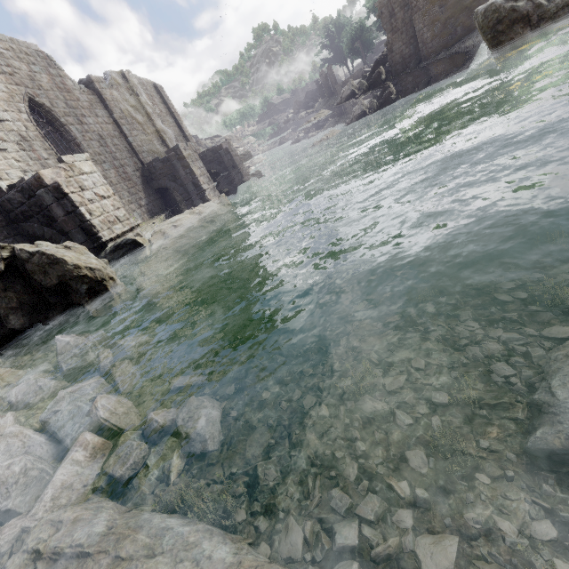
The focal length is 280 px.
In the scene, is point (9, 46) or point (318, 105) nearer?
point (9, 46)

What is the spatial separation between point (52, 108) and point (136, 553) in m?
19.3

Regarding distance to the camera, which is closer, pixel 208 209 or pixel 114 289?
pixel 114 289

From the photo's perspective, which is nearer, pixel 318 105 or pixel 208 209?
pixel 208 209

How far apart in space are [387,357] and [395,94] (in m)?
29.4

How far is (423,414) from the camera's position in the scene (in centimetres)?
237

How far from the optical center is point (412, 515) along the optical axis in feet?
6.01

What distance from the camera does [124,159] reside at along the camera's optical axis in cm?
1778

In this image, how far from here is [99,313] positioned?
6.51 metres

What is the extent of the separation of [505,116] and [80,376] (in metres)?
13.6

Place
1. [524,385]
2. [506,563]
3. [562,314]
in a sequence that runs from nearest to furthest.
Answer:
[506,563] → [524,385] → [562,314]

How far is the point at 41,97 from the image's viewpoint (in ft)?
45.1

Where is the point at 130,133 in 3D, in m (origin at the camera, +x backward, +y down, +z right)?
(-18.83, -9.97, -10.21)

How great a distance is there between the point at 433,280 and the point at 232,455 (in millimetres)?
3275

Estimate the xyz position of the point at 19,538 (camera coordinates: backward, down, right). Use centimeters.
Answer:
(-223, 199, -208)

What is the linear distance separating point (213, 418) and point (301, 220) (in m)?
5.45

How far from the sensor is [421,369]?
2.75 metres

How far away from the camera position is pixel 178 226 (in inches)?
382

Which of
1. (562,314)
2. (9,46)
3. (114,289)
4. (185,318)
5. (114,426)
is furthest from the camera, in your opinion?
(9,46)

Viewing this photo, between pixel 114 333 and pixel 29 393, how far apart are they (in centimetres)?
166

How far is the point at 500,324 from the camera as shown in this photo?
9.46 feet

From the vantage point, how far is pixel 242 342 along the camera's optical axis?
13.5ft

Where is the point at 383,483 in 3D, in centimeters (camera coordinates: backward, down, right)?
(-204, 143, 71)
